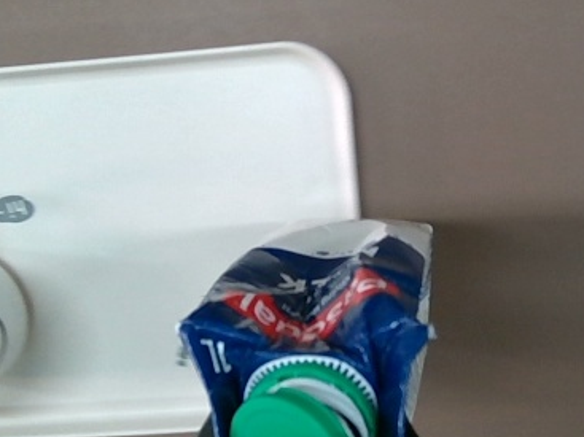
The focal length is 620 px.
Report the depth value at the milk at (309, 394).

Approx. 13.3 centimetres.

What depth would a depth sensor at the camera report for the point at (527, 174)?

Approx. 33.5 centimetres.

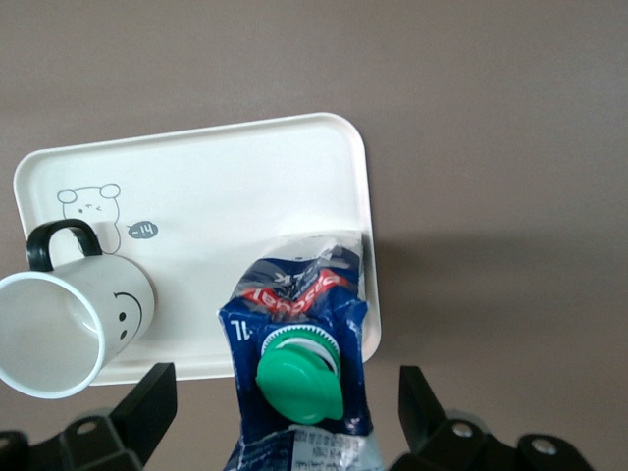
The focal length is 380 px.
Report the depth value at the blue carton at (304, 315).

Approx. 15.3 centimetres.

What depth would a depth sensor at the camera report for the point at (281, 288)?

Approx. 17.2 centimetres.

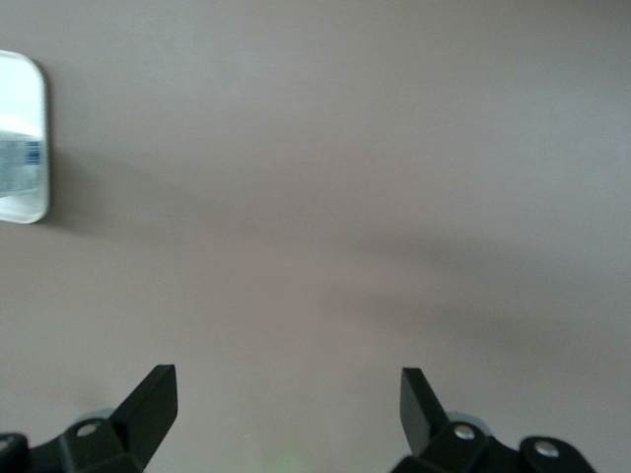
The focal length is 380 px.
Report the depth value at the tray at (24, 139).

Approx. 48.9 centimetres.

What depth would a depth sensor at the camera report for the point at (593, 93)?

Approx. 46.1 centimetres.

